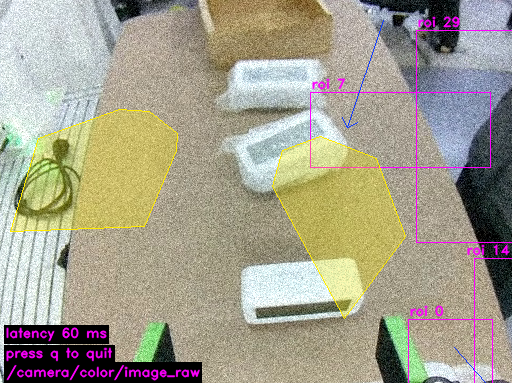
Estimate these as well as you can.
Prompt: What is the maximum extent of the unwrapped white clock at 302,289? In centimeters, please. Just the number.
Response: 13.1

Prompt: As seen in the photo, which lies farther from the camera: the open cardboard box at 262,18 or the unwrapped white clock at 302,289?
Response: open cardboard box

